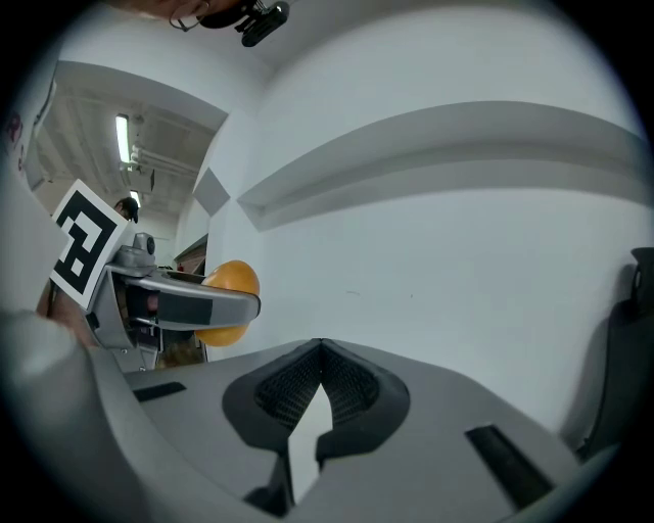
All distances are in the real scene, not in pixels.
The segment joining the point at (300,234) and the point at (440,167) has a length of 21.9 in.
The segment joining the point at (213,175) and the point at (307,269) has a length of 28.1 in.
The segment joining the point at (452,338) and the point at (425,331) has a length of 2.9 in.
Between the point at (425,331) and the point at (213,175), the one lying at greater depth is the point at (213,175).
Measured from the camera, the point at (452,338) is 12.1 in away.
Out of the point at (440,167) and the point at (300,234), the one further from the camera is the point at (300,234).
